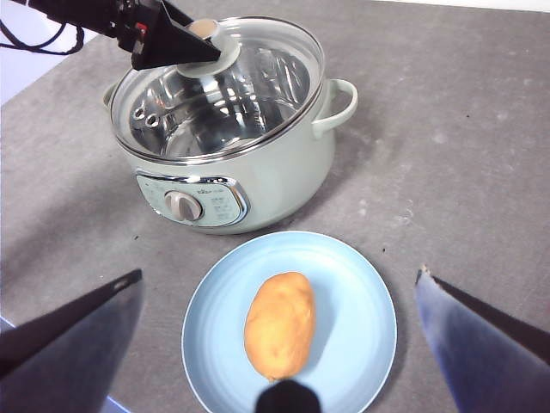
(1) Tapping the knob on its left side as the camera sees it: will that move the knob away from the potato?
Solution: No.
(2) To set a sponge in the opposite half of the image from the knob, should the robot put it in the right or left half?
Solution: Right.
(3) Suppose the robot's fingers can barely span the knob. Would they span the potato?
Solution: No.
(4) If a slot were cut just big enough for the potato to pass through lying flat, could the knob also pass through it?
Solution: Yes.
